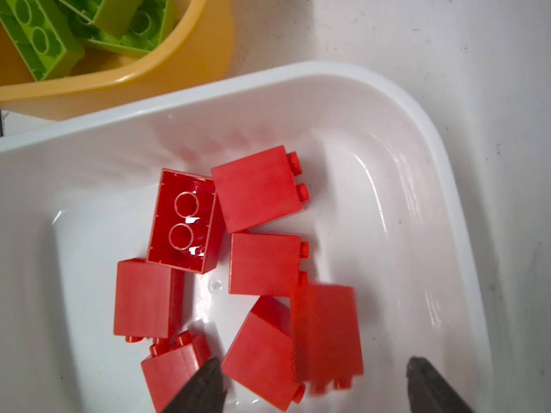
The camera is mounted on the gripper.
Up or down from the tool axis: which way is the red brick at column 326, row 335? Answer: down
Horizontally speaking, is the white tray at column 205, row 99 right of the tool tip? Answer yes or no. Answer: no
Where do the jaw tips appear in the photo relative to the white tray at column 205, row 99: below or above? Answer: below
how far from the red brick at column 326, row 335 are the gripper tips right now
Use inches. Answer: 2.0
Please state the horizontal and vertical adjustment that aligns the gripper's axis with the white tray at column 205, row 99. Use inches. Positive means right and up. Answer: -1.7, 2.7
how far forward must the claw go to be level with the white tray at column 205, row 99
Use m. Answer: 0.068
